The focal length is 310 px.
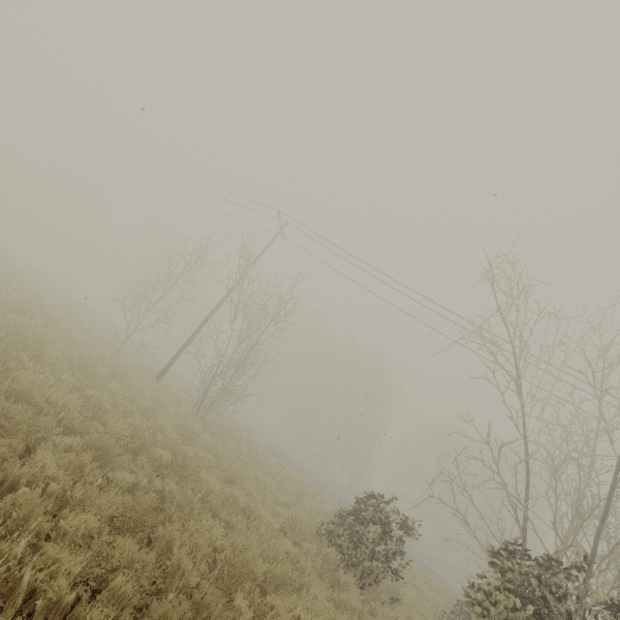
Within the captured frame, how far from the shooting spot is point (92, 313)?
2780cm

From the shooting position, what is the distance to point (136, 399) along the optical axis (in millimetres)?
10461

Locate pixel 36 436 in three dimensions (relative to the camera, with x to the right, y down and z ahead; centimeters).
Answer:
(-418, 193, 473)

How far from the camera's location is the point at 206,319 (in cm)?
1736

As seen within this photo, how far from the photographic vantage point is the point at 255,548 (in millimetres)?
5961

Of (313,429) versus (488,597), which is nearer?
(488,597)

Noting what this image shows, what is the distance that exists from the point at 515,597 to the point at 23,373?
34.5ft

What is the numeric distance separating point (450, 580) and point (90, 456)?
24.0 metres

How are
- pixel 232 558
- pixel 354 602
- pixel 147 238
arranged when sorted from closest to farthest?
pixel 232 558, pixel 354 602, pixel 147 238

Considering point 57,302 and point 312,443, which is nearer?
point 57,302

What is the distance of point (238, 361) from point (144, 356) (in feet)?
37.2

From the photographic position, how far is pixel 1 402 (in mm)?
4992

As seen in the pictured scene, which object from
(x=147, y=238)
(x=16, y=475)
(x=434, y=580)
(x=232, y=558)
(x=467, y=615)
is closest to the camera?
(x=16, y=475)

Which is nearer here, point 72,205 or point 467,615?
point 467,615

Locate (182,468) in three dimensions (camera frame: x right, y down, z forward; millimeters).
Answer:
(-2976, 3700, 7242)

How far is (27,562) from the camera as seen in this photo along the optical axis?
322cm

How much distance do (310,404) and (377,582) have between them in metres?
32.5

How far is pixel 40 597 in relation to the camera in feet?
9.78
